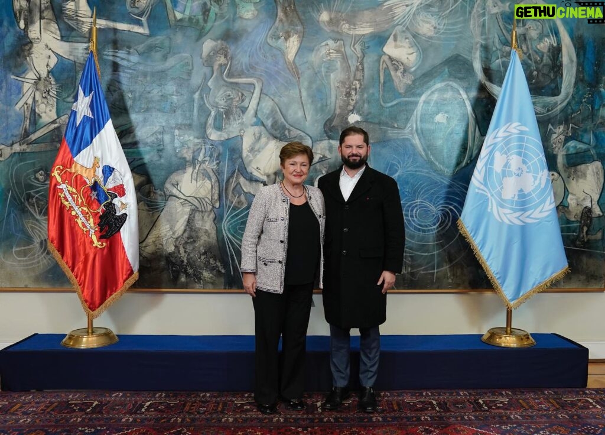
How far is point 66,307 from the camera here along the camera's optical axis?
14.5 feet

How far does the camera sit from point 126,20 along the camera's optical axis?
4266 millimetres

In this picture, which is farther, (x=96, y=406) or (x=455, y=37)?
(x=455, y=37)

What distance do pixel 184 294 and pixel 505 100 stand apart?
2.96 m

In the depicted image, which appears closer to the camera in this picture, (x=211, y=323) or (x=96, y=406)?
(x=96, y=406)

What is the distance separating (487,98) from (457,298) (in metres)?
1.66

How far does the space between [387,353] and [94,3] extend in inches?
139

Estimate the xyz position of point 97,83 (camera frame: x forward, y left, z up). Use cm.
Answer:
(405, 155, 101)

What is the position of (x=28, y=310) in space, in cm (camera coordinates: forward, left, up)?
(442, 227, -77)

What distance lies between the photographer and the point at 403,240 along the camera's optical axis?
344 centimetres

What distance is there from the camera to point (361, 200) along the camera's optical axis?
3.44m

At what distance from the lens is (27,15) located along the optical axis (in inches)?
168

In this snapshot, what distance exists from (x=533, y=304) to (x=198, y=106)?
324cm

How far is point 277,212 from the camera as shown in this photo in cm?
335

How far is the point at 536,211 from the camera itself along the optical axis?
403 cm

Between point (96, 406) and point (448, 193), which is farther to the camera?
point (448, 193)

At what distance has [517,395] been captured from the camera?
3.75 metres

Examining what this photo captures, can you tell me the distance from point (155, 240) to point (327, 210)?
1612mm

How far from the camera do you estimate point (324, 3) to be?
169 inches

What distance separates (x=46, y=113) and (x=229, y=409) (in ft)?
9.00

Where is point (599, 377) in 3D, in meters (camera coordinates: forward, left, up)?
(4.18, -2.31, -1.25)
